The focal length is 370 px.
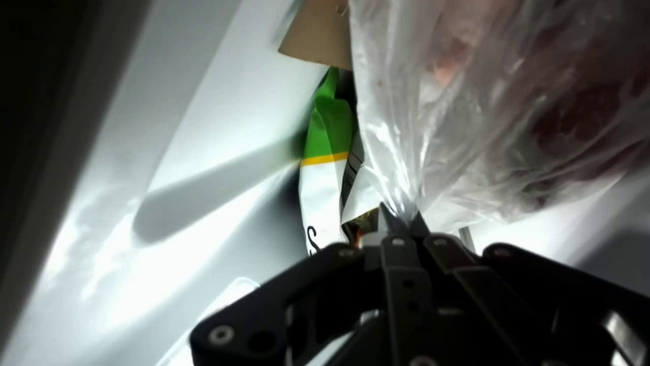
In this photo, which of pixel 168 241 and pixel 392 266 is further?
pixel 168 241

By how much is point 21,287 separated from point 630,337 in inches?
6.06

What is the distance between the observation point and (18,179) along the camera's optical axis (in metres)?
0.081

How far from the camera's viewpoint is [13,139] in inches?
3.03

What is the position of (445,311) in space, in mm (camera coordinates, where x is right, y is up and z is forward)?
(30, -33, 97)

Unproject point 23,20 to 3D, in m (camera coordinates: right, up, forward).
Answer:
(-0.055, 0.030, 0.067)

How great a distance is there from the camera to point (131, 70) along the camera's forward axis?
3.23 inches

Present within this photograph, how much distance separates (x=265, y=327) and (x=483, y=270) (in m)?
0.061

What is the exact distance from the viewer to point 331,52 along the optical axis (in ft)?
0.636

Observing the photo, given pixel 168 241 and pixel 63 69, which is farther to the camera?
pixel 168 241

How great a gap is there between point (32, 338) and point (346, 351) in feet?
0.342

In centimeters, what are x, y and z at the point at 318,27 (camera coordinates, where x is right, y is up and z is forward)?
(-0.4, 7.0, 16.6)

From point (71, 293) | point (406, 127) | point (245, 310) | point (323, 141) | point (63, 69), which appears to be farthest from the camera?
point (323, 141)

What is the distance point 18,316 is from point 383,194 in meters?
0.124

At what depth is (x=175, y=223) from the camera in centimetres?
16.7

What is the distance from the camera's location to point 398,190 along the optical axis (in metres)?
0.150

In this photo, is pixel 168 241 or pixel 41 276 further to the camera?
pixel 168 241

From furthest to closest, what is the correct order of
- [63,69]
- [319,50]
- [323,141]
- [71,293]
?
[323,141] > [319,50] > [71,293] > [63,69]

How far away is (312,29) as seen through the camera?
163mm

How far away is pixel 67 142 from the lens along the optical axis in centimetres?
8.1

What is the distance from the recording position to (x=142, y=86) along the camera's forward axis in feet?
0.291

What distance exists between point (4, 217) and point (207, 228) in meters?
0.135
